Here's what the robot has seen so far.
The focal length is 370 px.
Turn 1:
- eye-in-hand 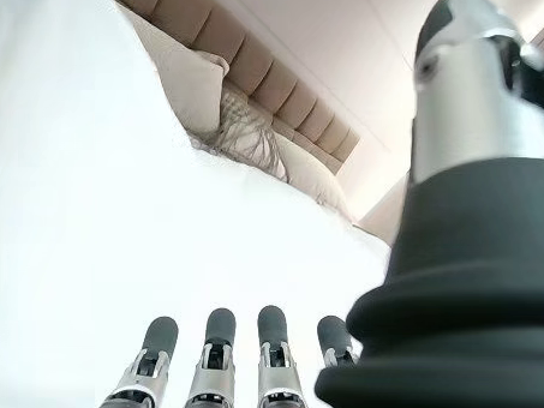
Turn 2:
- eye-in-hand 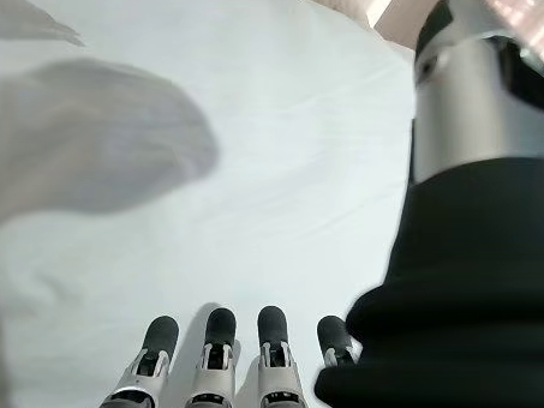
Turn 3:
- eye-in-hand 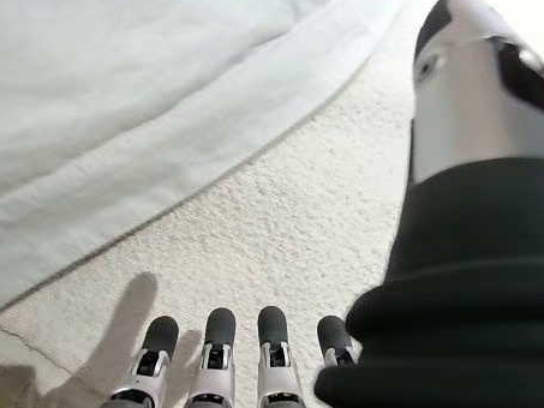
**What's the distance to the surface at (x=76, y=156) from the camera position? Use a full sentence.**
The image puts the surface at (x=76, y=156) at a depth of 18cm.

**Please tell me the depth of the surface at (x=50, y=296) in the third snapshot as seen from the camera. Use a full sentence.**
The camera sees the surface at (x=50, y=296) in the third snapshot at a depth of 19cm.

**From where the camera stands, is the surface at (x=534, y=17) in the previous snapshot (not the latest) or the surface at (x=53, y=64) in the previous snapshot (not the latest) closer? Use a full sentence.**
Of the surface at (x=534, y=17) in the previous snapshot (not the latest) and the surface at (x=53, y=64) in the previous snapshot (not the latest), the camera is closer to the surface at (x=53, y=64) in the previous snapshot (not the latest).

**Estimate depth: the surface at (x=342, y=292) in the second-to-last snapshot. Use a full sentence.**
The distance between the lens and the surface at (x=342, y=292) in the second-to-last snapshot is 25cm.

